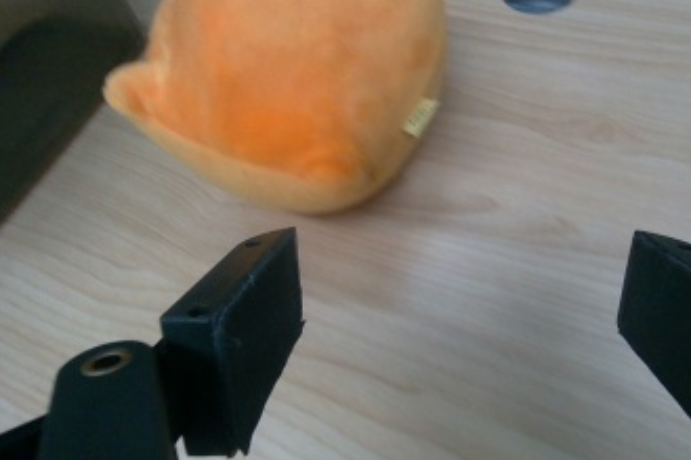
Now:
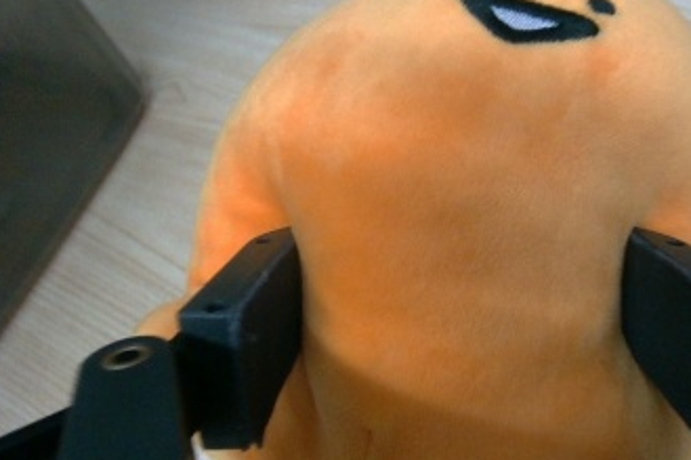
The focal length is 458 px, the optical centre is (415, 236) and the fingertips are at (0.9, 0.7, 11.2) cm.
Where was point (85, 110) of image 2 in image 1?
[104, 49]
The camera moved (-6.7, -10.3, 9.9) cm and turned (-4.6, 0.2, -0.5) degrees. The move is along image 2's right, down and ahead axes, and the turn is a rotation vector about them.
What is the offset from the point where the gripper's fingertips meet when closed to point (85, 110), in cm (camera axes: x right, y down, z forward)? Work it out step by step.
In image 1: (104, 49)
Lens distortion: small
Corrected for the turn = (104, 49) rotated by (4.6, -0.2, 0.5) degrees = (92, 1)
Parallax in y = 1 - 110 = -109 px
Pixels from centre = 1 - 236 = -235 px
Depth = (focal length × move down - pixels from centre × move ahead) / parallax = (458 × (-10.3) - (-235) × 9.9) / (-109) = (-4717.4 - (-2326.5)) / (-109) = -2390.9 / (-109) = 21.9 cm
Right of the camera ≈ -16.0 cm
Down from the camera ≈ -6.1 cm
Offset = (right, down, depth) - fingertips = (-16.0, -6.1, 21.9) - (0.9, 0.7, 11.2) = (-16.9, -6.8, 10.7) cm
Between the fingers? no
